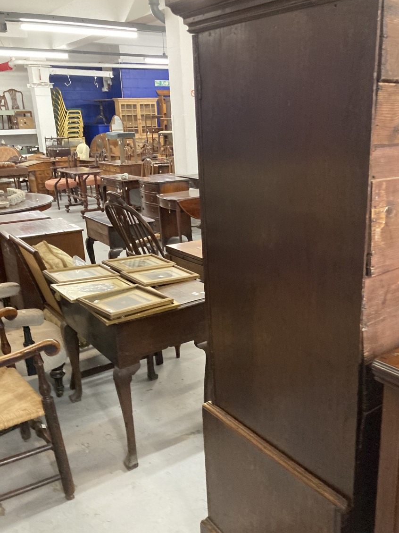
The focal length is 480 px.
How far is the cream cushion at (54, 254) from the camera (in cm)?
259.2
